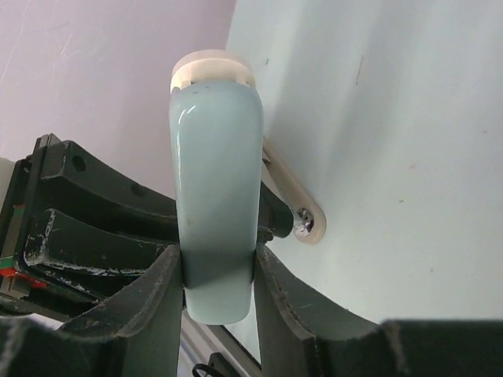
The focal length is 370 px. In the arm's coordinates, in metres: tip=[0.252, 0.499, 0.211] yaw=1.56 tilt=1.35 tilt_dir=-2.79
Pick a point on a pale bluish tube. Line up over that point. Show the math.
Pale bluish tube: at (216, 115)
Going straight down, the gripper lands at: (218, 253)
Error right in the picture ≈ 0.051 m
Error up in the picture ≈ 0.029 m
Picture right, in the arm's axes = (cos(yaw), sin(yaw)) = (cos(1.56), sin(1.56)) = (0.011, 1.000)
Picture up, in the arm's axes = (-sin(yaw), cos(yaw)) = (-1.000, 0.011)
Move = error right * picture right + error up * picture up = 0.051 * (0.011, 1.000) + 0.029 * (-1.000, 0.011) = (-0.028, 0.051) m
New position = tip + move = (0.252, 0.499) + (-0.028, 0.051) = (0.224, 0.550) m
Distance to move = sqrt((-0.028)^2 + 0.051^2) = 0.058 m
Lined up before the move (within 0.02 m)? 0.058 >= 0.02, so no
